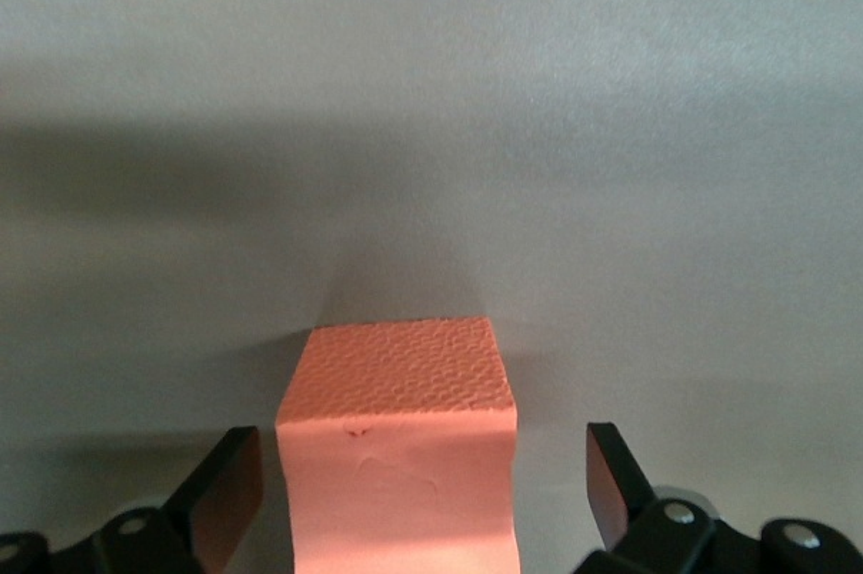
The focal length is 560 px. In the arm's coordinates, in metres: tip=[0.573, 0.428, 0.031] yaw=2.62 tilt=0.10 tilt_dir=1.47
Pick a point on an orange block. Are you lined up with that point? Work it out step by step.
Orange block: at (397, 417)
Where the gripper would land: (424, 434)
Gap right in the image: about -0.005 m
Gap up in the image: about 0.023 m
Image right, in the arm's axes = (cos(yaw), sin(yaw)) = (cos(2.62), sin(2.62)) = (-0.867, 0.498)
Image up, in the arm's axes = (-sin(yaw), cos(yaw)) = (-0.498, -0.867)
Move = gap right * image right + gap up * image up = -0.005 * (-0.867, 0.498) + 0.023 * (-0.498, -0.867) = (-0.007, -0.022) m
Goal = tip + move = (0.573, 0.428) + (-0.007, -0.022) = (0.566, 0.406) m
Length of the move = sqrt((-0.007)^2 + (-0.022)^2) = 0.023 m
Lined up (within 0.02 m)? 0.023 >= 0.02, so no
